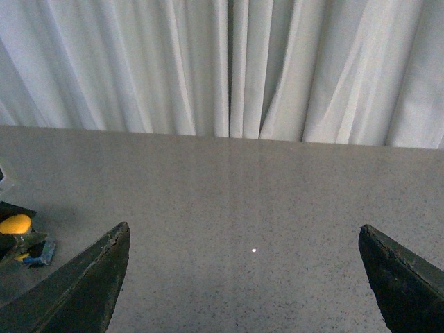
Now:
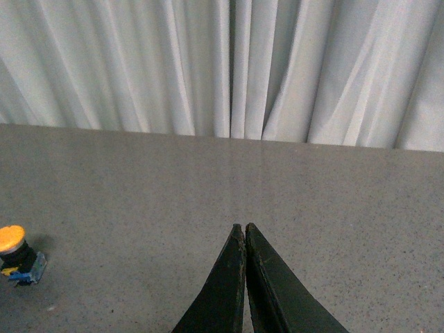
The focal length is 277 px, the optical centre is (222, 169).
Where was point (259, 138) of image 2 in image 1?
[256, 137]
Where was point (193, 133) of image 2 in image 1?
[194, 133]
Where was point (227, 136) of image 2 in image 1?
[226, 136]
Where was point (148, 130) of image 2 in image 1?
[151, 131]
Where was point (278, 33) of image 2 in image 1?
[273, 38]
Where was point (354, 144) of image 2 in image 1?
[346, 142]
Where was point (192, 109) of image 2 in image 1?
[193, 110]
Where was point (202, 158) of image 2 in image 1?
[203, 156]
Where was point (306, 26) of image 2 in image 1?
[299, 32]
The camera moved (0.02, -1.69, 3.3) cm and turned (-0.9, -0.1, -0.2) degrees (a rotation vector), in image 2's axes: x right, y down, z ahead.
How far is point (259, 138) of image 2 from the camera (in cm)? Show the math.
Match in image 1: (256, 137)
Lens distortion: small
With the camera's turn undone = (256, 137) rotated by (0.9, 0.1, 0.2) degrees = (257, 133)
Parallax in y = 133 - 138 = -5 px, too small to triangulate
Estimated depth ≈ 63.0 cm
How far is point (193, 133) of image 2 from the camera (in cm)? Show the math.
Match in image 1: (194, 133)
Lens distortion: small
With the camera's turn undone = (194, 133) rotated by (0.9, 0.1, 0.2) degrees = (195, 128)
Parallax in y = 128 - 133 = -5 px, too small to triangulate
Estimated depth ≈ 67.6 cm
